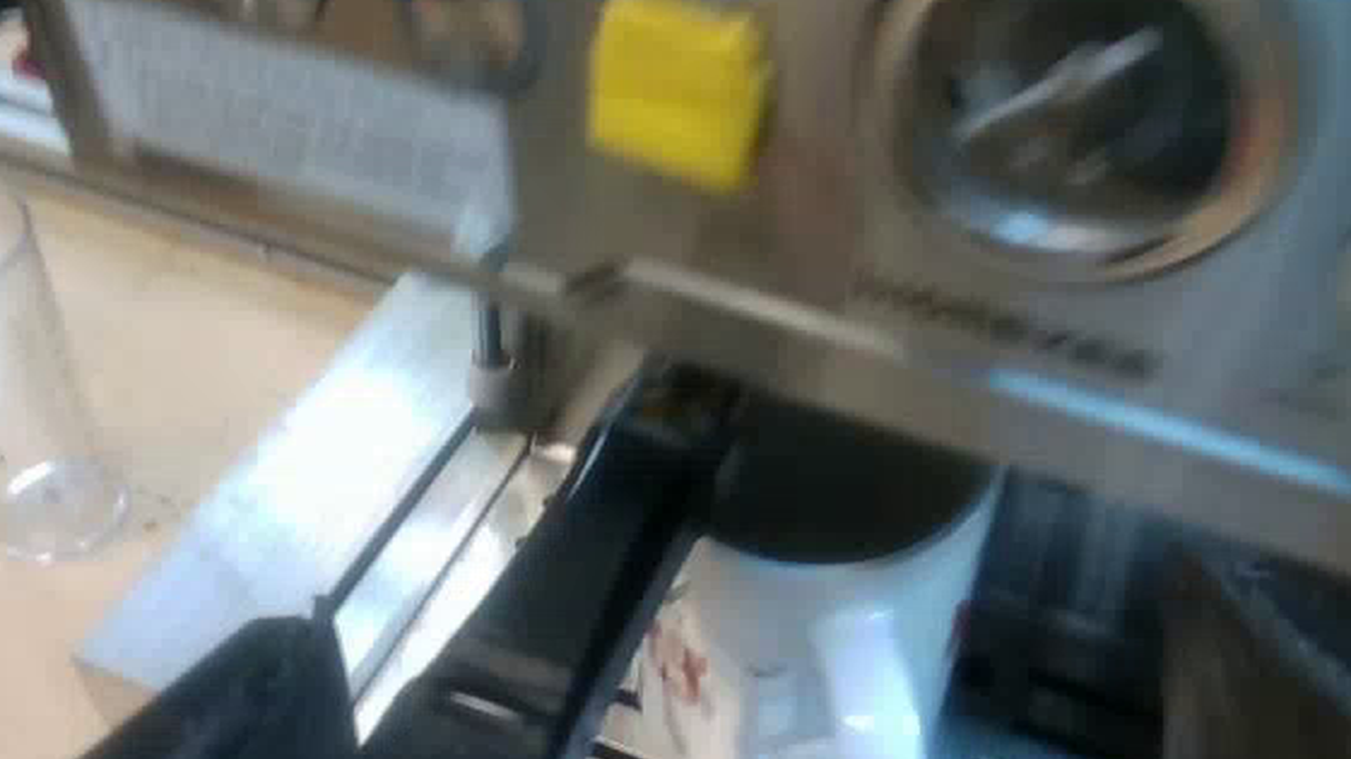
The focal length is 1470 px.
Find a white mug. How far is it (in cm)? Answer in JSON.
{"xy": [832, 634], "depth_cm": 27.9}
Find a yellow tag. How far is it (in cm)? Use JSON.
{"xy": [673, 80], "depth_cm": 16.5}
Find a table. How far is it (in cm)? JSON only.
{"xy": [169, 345], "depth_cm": 51.9}
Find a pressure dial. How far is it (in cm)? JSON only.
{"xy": [1077, 78], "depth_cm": 15.1}
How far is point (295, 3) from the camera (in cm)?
18.2
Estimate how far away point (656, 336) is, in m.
0.200
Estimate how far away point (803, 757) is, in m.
0.308
